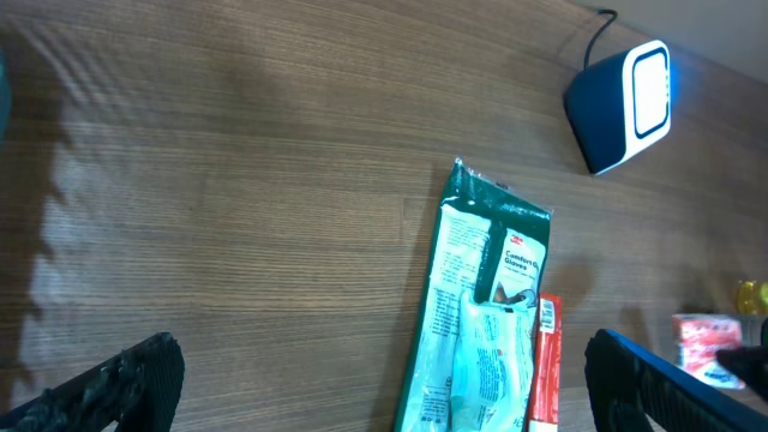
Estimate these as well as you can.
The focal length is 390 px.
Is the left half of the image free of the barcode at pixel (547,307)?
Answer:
yes
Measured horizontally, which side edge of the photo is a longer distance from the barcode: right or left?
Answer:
left
